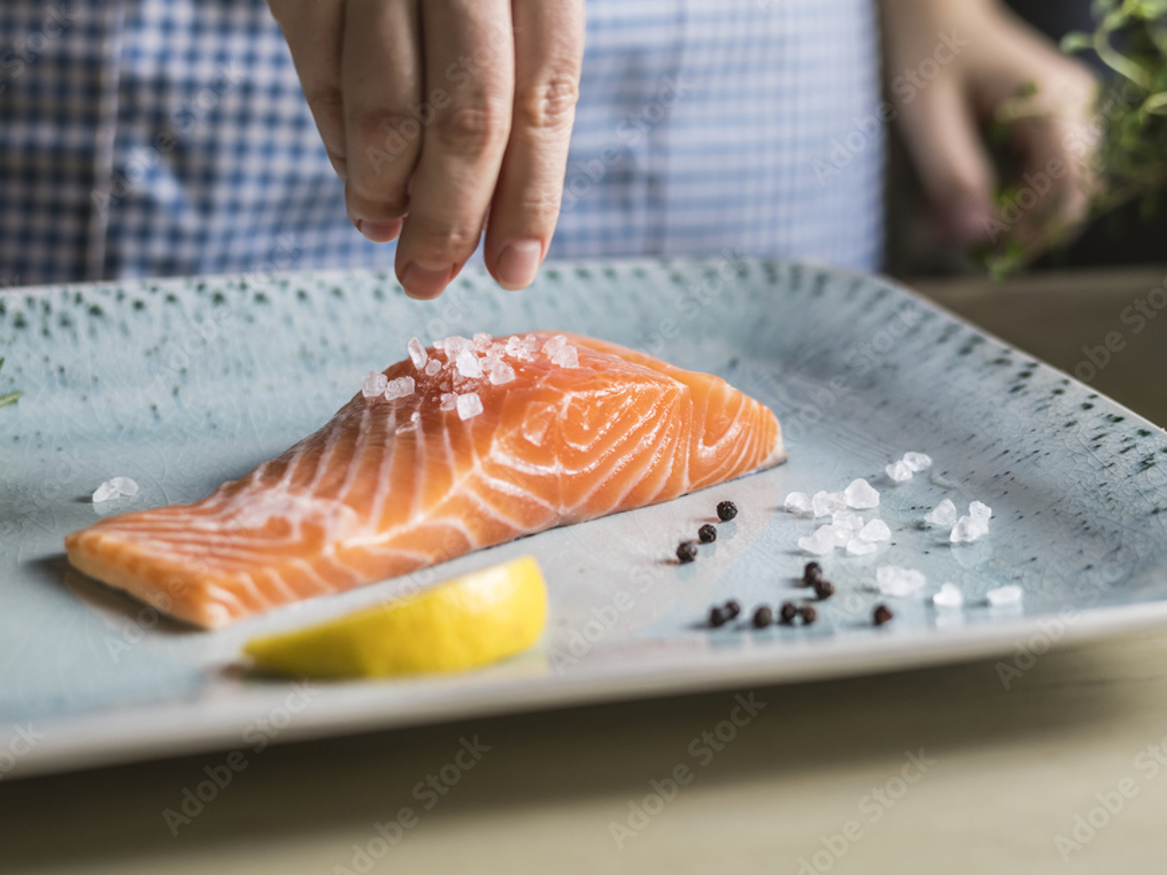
Prompt: distance camera the raw salmon fillet @ (436, 473)
Answer in a sentence.
Response: The distance between the camera and the raw salmon fillet @ (436, 473) comes out to 45.5 cm.

Prompt: Which is the more distant of the lemon wedge @ (420, 628) and the spot at (168, 388)? Answer in a sentence.
Response: Between the lemon wedge @ (420, 628) and the spot at (168, 388), the more distant from the lens is the spot at (168, 388).

Prompt: Next, the distance between the spot at (168, 388) and the raw salmon fillet @ (436, 473). Answer in a sentence.
Response: The segment joining the spot at (168, 388) and the raw salmon fillet @ (436, 473) has a length of 10.9 cm.

Prompt: What's the range from the camera to the spot at (1005, 711)? Answer in a sentence.
Response: The range from the camera to the spot at (1005, 711) is 39.0 cm.

Prompt: What's the z-distance of the spot at (1033, 719) from the camera? Answer in a sentence.
Response: The depth at the spot at (1033, 719) is 38.7 cm.

Prompt: From this vantage point, how far off is the spot at (511, 211)? Answer in a sentence.
Response: The spot at (511, 211) sits 44.0 cm from the camera.

